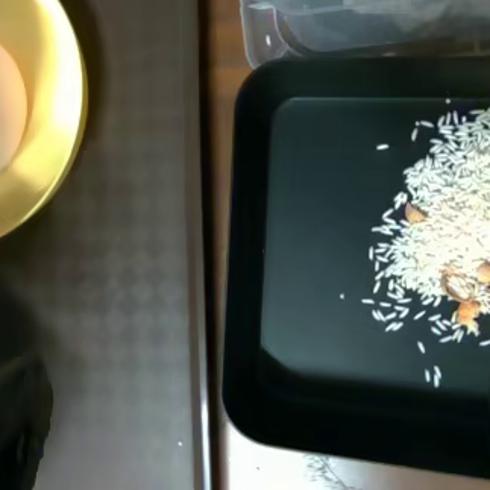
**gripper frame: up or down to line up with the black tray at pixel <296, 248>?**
down

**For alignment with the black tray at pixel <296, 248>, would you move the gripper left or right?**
right

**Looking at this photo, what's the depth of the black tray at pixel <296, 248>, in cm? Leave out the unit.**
27.1

